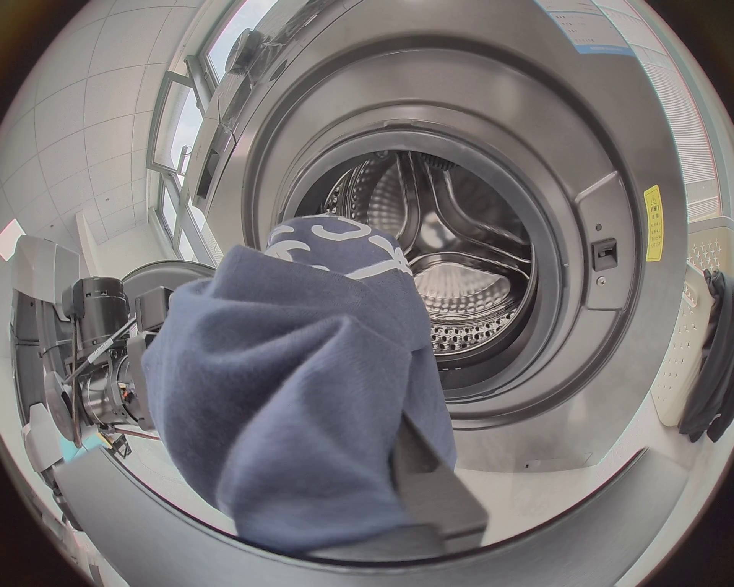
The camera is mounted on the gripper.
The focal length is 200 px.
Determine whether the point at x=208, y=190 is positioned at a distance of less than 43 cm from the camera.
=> yes
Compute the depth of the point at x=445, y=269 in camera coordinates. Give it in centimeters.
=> Roughly 45.6 cm.
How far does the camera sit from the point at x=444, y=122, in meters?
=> I'd say 0.103 m.
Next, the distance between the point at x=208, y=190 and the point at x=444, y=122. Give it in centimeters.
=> It comes to 35.4 cm.
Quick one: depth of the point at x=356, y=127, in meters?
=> Approximately 0.131 m.
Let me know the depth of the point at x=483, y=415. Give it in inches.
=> That's 8.6 in.
